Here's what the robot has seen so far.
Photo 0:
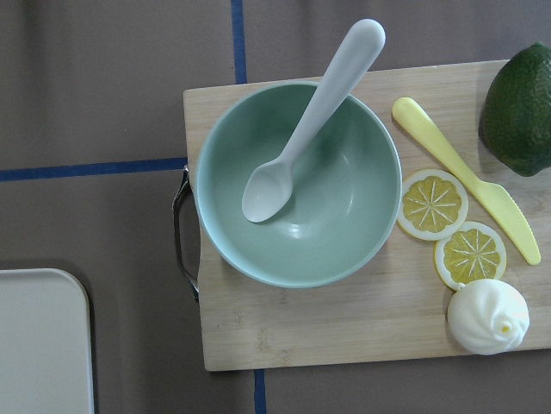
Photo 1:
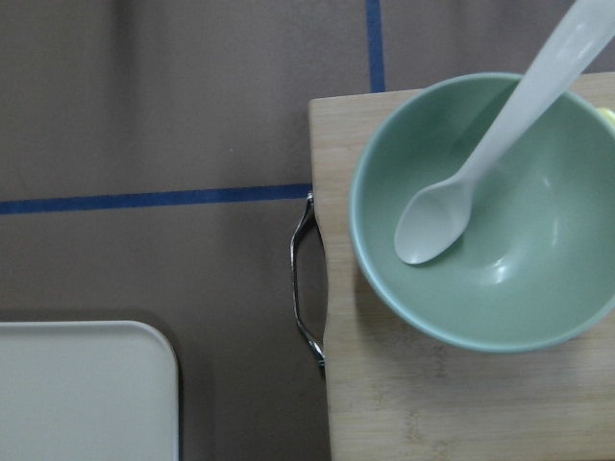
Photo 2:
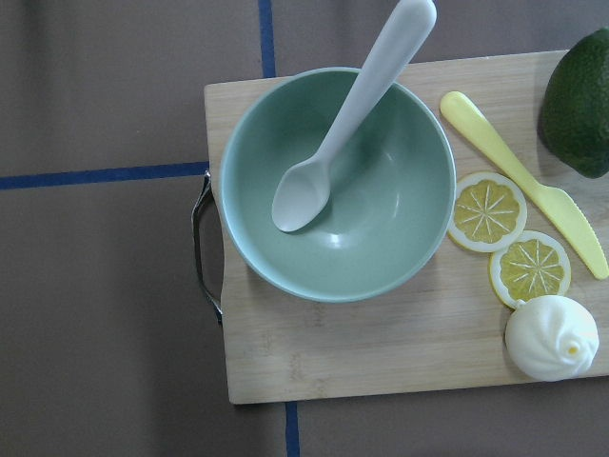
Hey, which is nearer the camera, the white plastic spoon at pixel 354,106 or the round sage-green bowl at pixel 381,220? white plastic spoon
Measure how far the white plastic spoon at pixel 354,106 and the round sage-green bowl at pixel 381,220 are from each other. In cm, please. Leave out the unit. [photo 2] 8.0
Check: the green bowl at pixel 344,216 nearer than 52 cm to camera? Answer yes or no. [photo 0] yes
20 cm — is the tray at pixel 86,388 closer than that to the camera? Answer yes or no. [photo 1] no
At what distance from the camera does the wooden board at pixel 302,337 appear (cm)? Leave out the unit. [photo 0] 33.3
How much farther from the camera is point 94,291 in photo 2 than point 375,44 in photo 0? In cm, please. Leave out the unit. 11.2
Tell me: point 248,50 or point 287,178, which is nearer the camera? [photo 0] point 287,178
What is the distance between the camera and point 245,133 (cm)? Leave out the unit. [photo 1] 31.6
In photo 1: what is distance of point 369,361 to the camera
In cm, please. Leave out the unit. 28.0
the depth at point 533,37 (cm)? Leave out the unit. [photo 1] 30.5
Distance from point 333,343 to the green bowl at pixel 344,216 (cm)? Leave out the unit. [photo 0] 11.3
